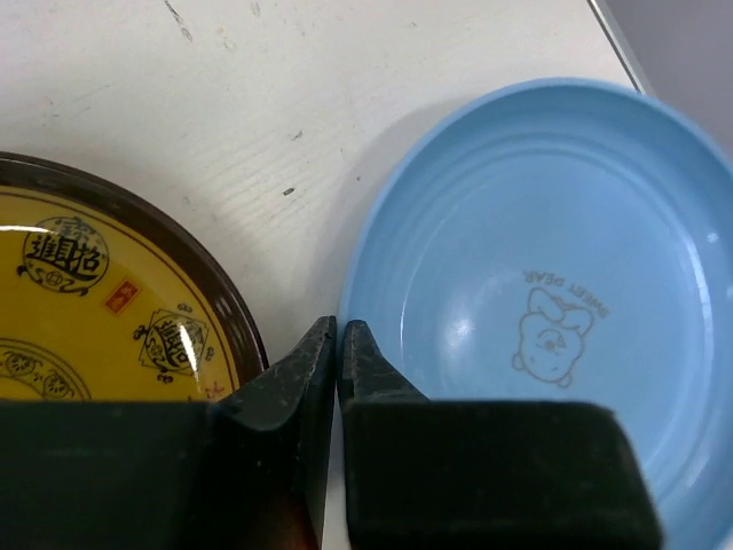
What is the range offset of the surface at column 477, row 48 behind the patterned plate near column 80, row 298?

It's 61 mm deeper.

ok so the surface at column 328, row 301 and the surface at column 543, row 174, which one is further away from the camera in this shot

the surface at column 543, row 174

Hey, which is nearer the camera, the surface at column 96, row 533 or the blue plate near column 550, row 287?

The surface at column 96, row 533, I think.

